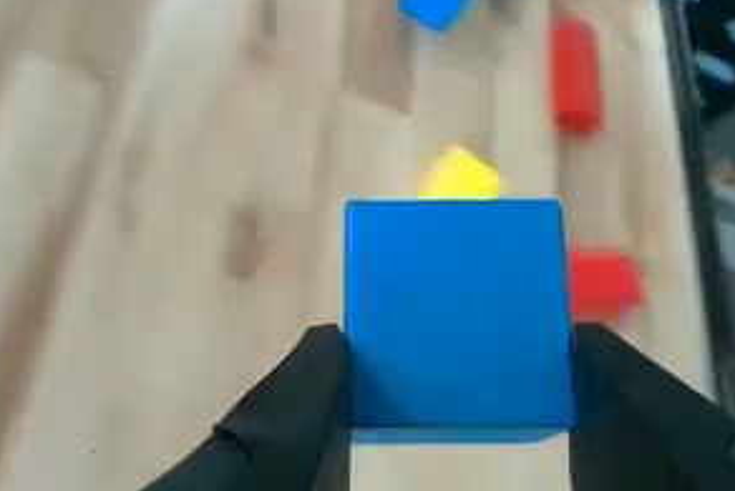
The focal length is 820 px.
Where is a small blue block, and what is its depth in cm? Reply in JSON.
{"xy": [454, 316], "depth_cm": 10.5}
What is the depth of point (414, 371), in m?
0.103
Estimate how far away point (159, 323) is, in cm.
31.2
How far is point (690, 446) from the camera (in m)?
0.074
